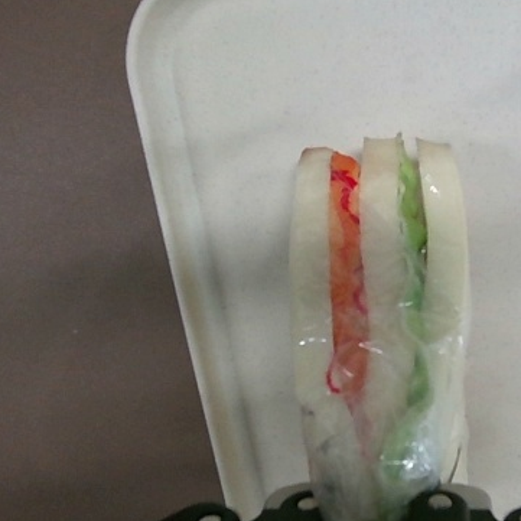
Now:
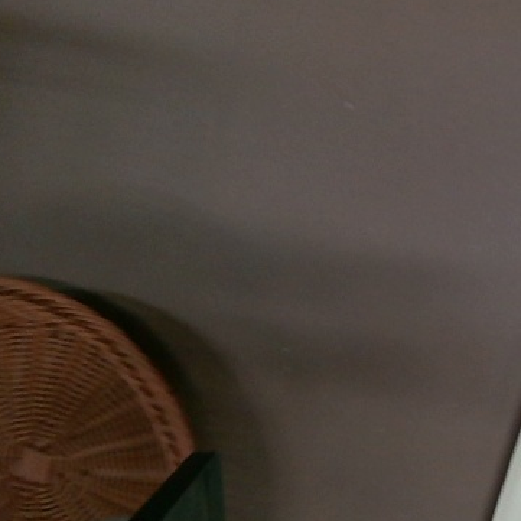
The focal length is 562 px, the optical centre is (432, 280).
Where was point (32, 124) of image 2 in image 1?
out of view
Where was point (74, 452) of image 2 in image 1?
out of view
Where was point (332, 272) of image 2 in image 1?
out of view
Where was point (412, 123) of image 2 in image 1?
out of view
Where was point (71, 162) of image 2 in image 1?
out of view
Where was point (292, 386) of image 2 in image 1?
out of view
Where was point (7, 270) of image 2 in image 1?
out of view
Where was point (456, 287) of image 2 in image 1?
out of view
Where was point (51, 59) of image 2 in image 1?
out of view
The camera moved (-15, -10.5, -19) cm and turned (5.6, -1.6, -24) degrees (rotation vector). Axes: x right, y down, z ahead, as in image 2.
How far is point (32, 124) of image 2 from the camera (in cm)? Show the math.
Same point in image 1: out of view, so can't triangulate
Depth ≈ 41.6 cm
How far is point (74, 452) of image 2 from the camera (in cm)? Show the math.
Same point in image 1: out of view, so can't triangulate
Depth ≈ 41.4 cm
